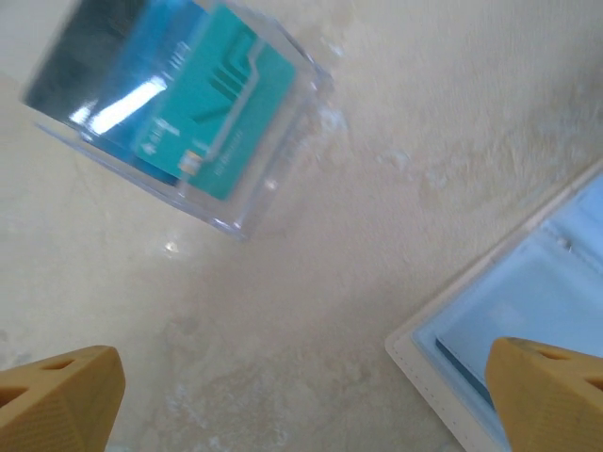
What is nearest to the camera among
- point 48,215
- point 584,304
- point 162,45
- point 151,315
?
point 584,304

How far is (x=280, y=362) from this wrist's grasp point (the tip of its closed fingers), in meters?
0.10

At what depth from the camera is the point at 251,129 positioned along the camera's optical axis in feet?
0.67

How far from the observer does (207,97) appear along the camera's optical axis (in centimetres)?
18.8

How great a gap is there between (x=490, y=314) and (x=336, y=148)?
10.8cm

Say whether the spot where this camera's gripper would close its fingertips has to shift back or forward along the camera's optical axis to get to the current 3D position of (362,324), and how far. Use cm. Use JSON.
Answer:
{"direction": "forward", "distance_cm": 7.7}

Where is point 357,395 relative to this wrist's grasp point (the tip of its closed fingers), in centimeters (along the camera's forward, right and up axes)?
(7.0, 2.6, -4.3)

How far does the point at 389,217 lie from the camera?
0.18 metres

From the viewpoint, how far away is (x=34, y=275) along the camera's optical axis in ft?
0.88

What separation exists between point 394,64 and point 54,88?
180mm

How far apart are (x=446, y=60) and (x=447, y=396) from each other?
0.16m

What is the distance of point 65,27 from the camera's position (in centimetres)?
19.0

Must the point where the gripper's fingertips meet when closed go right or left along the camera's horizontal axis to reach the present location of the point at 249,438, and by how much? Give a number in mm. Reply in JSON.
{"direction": "left", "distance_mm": 25}

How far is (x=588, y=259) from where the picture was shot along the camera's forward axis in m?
0.14

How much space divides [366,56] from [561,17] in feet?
0.30

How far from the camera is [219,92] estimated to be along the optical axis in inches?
7.47

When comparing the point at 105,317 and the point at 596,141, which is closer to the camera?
the point at 596,141

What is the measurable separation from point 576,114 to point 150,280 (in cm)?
23.6

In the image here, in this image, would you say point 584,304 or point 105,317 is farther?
point 105,317

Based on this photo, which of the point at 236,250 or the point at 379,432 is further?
the point at 236,250

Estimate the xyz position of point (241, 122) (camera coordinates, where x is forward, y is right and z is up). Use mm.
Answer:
(201, -31, 55)

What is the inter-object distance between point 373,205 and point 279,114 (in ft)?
0.26

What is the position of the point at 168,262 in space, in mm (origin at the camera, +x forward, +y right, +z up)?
(223, -79, -23)

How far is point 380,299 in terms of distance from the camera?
0.17m

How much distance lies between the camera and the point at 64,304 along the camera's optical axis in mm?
248

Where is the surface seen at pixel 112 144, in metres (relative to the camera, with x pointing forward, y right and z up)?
(0.188, -0.096, 0.041)

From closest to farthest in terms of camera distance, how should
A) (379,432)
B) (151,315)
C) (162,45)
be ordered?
1. (379,432)
2. (162,45)
3. (151,315)
